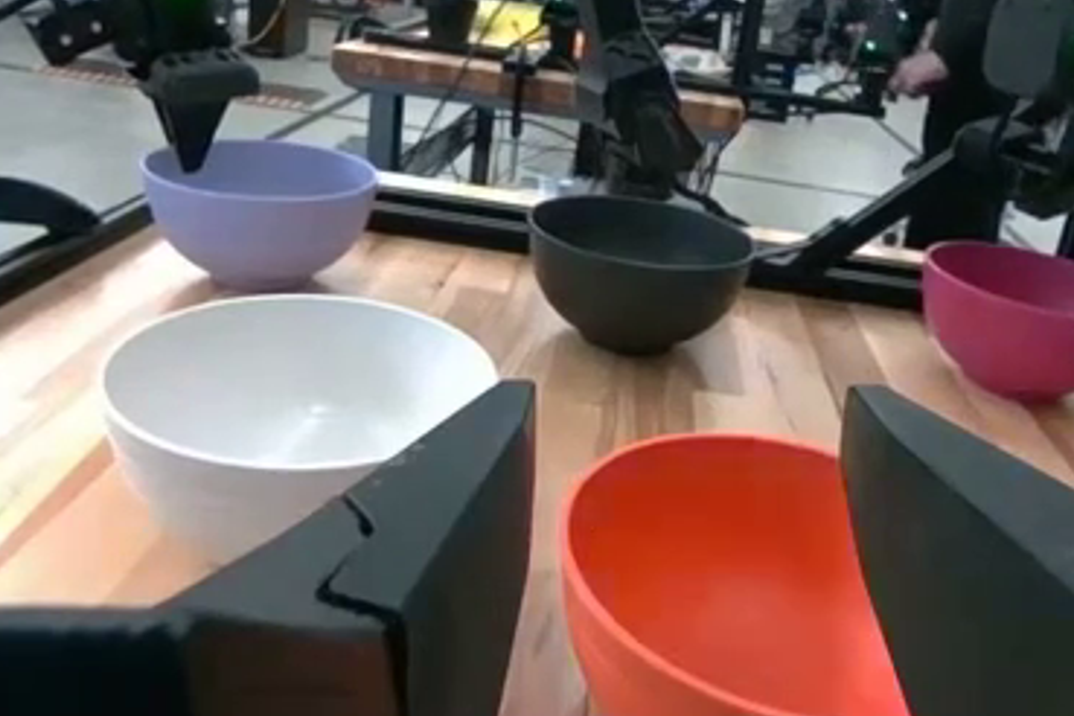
- Someone wants to drag the red bowl at (1037,318) to the blue bowl at (260,216). Do they drag it right or left in the picture?
- left
- Which side is the black bowl at (609,275) on compared to the blue bowl at (260,216) in the image, right or left?
- right
- if the fingers only open to 8 cm, is the black bowl at (609,275) too wide for them?
- yes
